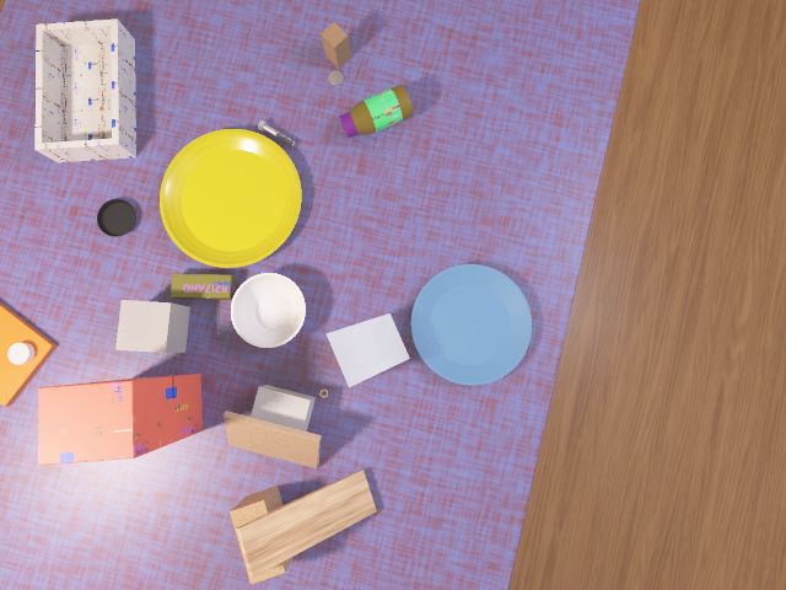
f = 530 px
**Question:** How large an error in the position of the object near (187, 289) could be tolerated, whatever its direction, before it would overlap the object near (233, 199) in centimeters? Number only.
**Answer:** 0.9

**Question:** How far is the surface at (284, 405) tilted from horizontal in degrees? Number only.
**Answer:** 0

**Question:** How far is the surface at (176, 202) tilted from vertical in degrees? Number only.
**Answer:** 62

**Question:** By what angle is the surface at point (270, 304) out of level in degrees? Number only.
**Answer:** 0

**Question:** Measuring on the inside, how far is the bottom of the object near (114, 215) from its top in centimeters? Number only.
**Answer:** 0.6

